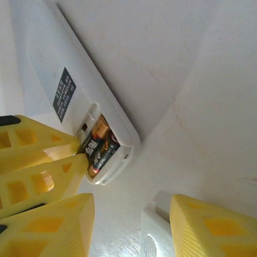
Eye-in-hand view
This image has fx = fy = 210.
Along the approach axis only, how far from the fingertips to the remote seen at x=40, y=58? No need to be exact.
4 in
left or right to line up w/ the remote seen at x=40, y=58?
Left
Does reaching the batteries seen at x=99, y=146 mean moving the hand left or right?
Left
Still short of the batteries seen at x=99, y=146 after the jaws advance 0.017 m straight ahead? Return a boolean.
True
